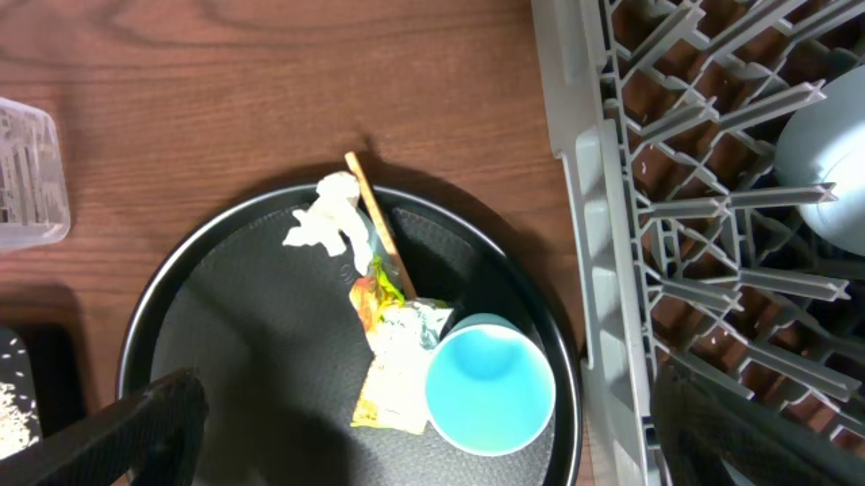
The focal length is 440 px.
Query: I'd like the distance from the camera to the chopstick.
Result: about 315 mm
Query: If the gripper were to line up with the round black tray at (245, 316), would it shift left or right?
Result: left
Query: What's the along-axis gap between the gripper tips and the round black tray at (245, 316)?
Result: about 223 mm
Query: need to line the fingers up with the chopstick, which way, left or right?
Result: left
Query: Compute the distance between the fingertips and the light blue cup.
Result: about 238 mm
